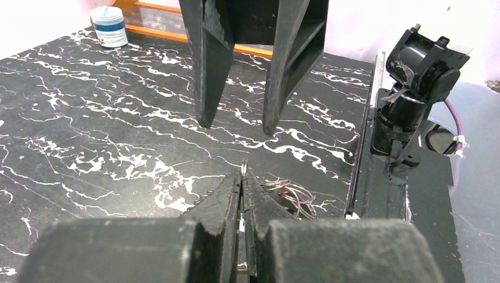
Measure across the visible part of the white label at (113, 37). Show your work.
True size ~ 6.0 cm
Endpoints: (98, 38), (126, 37)
Size in pixels = sqrt((126 - 98)**2 + (38 - 37)**2) = 28 px
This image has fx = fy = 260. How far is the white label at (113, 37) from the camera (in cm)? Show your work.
Distance = focal length * true size / size in pixels = 260 * 6.0 / 28 = 55.7 cm
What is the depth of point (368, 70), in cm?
58.9
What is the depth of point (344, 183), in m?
0.343
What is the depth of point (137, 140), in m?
0.374
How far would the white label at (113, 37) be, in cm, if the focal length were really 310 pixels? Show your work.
Distance = focal length * true size / size in pixels = 310 * 6.0 / 28 = 66.4 cm
